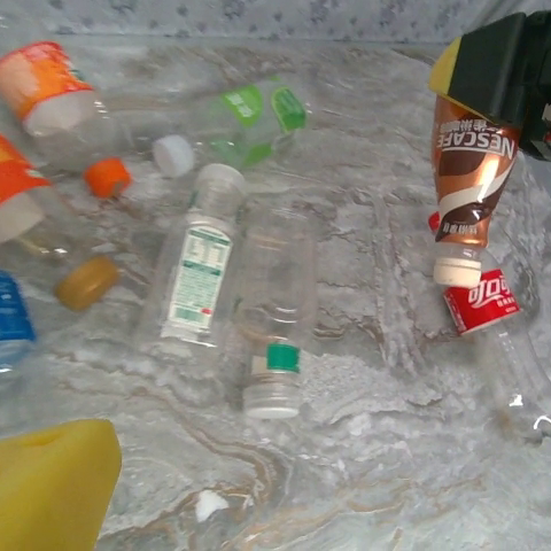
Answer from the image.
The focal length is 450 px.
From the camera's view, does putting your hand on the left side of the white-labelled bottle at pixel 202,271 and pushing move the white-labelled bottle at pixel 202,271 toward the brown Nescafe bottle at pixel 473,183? Yes
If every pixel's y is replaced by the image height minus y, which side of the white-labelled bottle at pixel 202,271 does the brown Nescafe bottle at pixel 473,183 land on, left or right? Right
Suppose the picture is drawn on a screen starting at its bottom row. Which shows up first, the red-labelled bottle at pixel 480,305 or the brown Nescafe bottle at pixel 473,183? The red-labelled bottle
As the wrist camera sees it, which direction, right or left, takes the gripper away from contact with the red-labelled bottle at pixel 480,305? Left
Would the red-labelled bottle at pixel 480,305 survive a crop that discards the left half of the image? Yes
